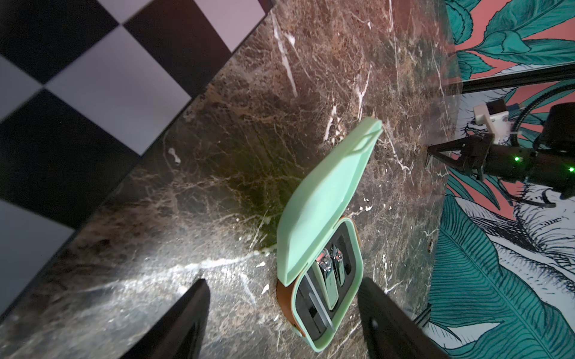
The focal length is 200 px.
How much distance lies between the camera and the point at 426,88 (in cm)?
42.0

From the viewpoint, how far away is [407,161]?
0.385 meters

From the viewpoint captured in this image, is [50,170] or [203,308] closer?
[50,170]

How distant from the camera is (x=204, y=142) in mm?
125

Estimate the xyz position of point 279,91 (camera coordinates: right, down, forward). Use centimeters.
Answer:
(-0.2, -6.2, 16.1)

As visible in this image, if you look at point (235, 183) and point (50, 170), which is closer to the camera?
point (50, 170)

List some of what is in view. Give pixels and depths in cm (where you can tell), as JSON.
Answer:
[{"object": "dark insert", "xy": [346, 241], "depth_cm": 22.8}, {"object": "lid", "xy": [324, 199]}]

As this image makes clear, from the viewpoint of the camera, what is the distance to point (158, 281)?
0.115 metres

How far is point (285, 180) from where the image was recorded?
174mm

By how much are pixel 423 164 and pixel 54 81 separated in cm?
55.7

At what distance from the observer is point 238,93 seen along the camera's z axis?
13.7 centimetres

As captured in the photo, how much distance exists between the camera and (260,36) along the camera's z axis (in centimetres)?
14.4

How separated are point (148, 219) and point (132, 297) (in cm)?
3.9

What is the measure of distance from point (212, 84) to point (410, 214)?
18.29 inches

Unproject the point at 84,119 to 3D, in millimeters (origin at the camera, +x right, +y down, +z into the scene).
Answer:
(-68, -17, 69)

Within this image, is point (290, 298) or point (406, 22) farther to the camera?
point (406, 22)

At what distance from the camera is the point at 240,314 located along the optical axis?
156 mm
